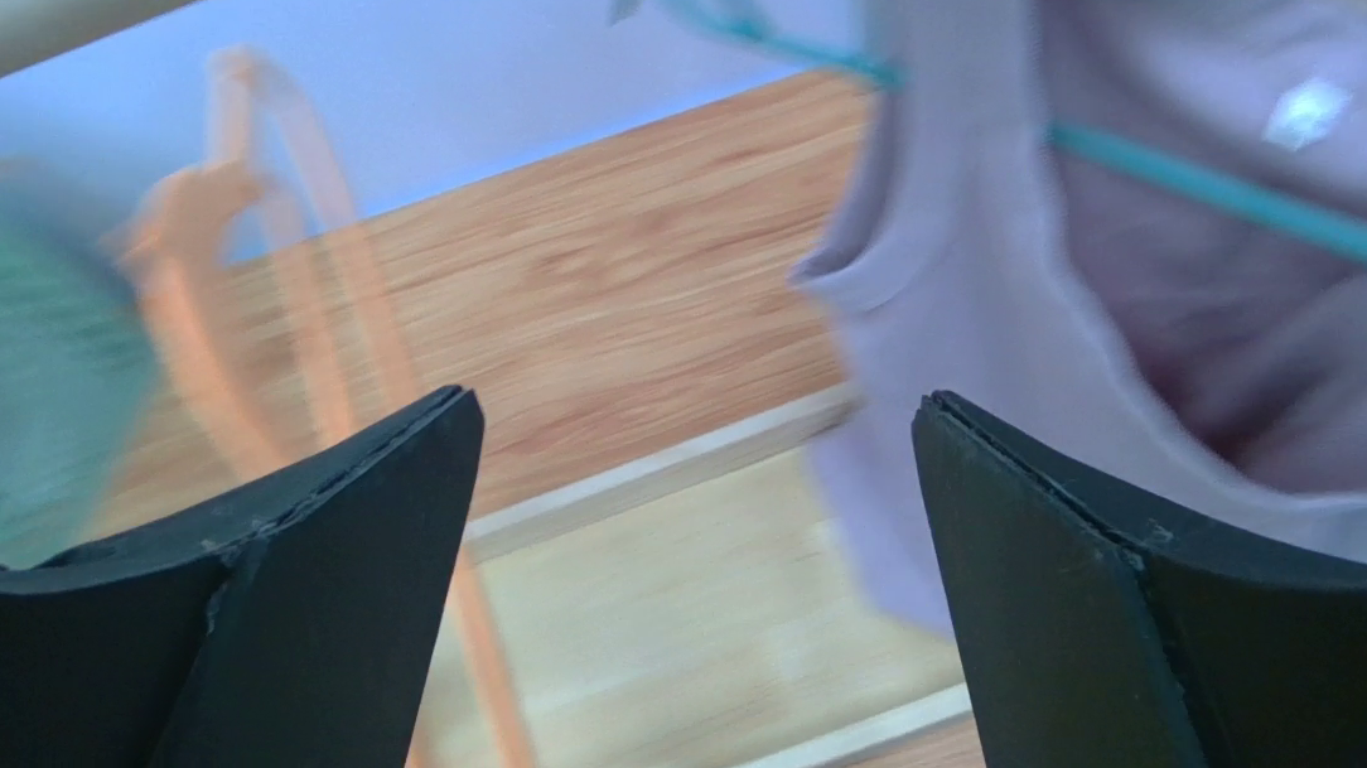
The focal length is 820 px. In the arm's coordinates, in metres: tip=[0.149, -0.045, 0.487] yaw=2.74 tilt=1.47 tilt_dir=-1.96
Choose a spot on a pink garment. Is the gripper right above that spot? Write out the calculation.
Pink garment: at (1273, 381)
Where the gripper would land: (834, 723)
Error right in the image ≈ 0.187 m
Error up in the image ≈ 0.075 m
Image right, in the arm's axes = (cos(yaw), sin(yaw)) = (cos(2.74), sin(2.74)) = (-0.920, 0.391)
Image up, in the arm's axes = (-sin(yaw), cos(yaw)) = (-0.391, -0.920)
Move = error right × image right + error up × image up = 0.187 × (-0.920, 0.391) + 0.075 × (-0.391, -0.920) = (-0.201, 0.004) m
Target = tip + move = (0.149, -0.045) + (-0.201, 0.004) = (-0.052, -0.041) m
Length of the move = √((-0.201)² + 0.004²) = 0.201 m
Lined up (within 0.02 m)? 0.201 ≥ 0.02, so no
